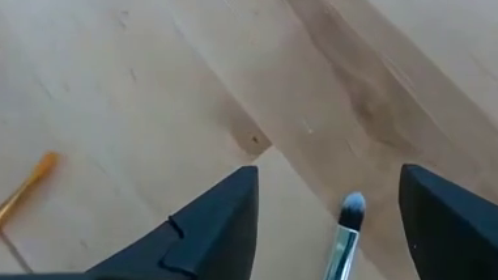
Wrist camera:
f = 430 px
The forward offset of the brush @ <350, 216> from the gripper's fingertips along the approach axis is 18 mm.
Along its own axes, the gripper should go toward the brush @ <350, 216> by 6 mm to the right and 21 mm down.
